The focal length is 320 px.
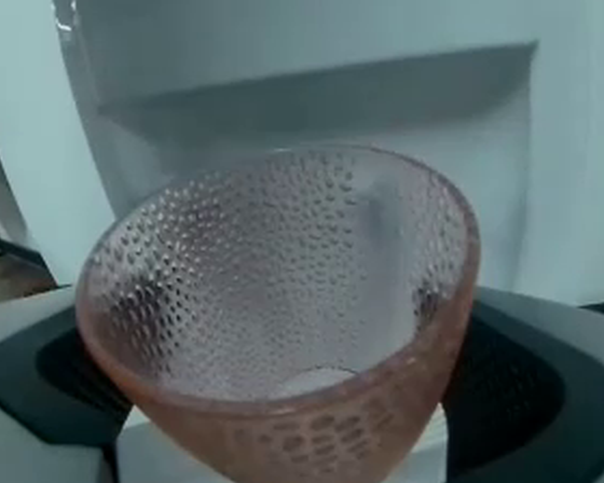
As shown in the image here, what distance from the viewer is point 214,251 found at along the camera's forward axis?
106 mm

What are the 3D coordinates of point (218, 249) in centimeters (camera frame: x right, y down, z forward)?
(-2.7, 0.3, 10.6)

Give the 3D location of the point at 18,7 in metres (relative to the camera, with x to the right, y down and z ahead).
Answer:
(-0.519, -0.367, 0.364)

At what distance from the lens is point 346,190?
9.8 centimetres

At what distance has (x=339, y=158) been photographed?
9.5cm

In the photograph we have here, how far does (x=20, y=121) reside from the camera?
0.512m

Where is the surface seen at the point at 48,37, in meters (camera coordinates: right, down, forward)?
(-0.431, -0.303, 0.384)

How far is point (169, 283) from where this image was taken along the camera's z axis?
0.338 feet

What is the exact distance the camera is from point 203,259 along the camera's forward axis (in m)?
0.106

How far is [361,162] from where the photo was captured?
0.093 metres

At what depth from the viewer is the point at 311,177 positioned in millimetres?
99

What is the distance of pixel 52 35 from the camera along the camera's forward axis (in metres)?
0.380
